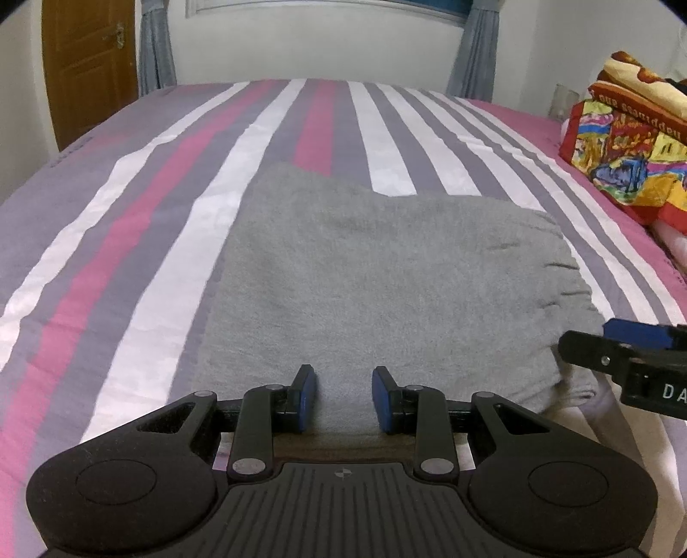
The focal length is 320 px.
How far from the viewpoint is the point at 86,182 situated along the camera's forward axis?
367 millimetres

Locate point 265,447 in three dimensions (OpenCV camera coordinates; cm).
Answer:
(-1.8, 3.5, 6.8)

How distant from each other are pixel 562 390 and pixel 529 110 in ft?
7.320

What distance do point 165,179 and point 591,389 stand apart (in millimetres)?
512

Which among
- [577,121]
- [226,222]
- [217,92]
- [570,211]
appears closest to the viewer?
[226,222]

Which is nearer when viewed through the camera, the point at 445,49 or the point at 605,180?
the point at 605,180

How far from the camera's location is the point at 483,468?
5.8cm

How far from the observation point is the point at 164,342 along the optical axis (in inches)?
7.81

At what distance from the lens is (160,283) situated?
9.35 inches

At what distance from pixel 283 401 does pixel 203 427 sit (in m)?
0.030

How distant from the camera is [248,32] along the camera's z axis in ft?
4.234

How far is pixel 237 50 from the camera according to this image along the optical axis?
1358mm

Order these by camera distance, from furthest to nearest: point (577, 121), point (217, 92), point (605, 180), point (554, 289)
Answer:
1. point (217, 92)
2. point (577, 121)
3. point (605, 180)
4. point (554, 289)

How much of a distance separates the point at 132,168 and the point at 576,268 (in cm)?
58.4

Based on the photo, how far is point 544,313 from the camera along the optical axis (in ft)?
0.636

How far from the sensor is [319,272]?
203 millimetres

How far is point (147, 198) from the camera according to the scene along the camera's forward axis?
0.335m

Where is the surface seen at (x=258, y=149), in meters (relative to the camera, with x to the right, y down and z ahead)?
(-0.128, -0.226, 0.438)

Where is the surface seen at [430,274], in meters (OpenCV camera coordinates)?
(0.060, -0.016, 0.212)

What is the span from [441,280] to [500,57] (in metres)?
2.134

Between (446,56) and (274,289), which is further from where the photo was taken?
(446,56)

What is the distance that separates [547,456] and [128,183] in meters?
0.509

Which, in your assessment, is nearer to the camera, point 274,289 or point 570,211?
point 274,289
